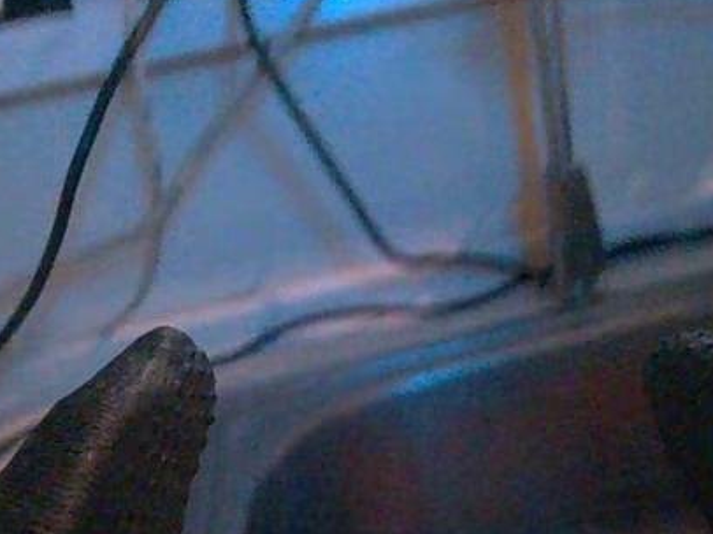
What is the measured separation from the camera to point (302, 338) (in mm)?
489

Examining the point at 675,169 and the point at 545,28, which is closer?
the point at 545,28

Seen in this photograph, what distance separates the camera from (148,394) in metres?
0.08

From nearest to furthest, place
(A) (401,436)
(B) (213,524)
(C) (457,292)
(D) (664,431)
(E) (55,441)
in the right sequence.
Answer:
(E) (55,441)
(D) (664,431)
(B) (213,524)
(A) (401,436)
(C) (457,292)

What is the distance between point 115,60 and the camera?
42.0 cm

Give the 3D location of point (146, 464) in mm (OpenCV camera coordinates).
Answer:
(-23, 22, 79)

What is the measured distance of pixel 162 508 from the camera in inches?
3.22

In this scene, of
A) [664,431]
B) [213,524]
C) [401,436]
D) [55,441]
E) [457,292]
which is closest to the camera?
[55,441]

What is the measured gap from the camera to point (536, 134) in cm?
48.2

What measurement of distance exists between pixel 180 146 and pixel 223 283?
9.5 centimetres

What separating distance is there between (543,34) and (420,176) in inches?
4.53

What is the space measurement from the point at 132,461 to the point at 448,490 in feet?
1.25

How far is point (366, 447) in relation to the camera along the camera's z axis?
40.8cm

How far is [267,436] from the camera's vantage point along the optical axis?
38.9 centimetres

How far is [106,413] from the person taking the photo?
0.250 feet

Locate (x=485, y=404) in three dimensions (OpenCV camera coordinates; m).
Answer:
(0.079, 0.084, 0.427)

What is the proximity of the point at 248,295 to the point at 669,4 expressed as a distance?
0.34 meters

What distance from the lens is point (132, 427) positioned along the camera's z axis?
0.08 m

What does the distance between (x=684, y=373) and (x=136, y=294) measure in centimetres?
42.5

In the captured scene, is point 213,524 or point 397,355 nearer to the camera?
point 213,524

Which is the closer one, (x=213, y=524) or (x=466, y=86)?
(x=213, y=524)

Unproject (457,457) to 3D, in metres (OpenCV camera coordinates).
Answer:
(0.062, 0.117, 0.429)

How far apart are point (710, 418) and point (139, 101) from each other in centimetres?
39.9
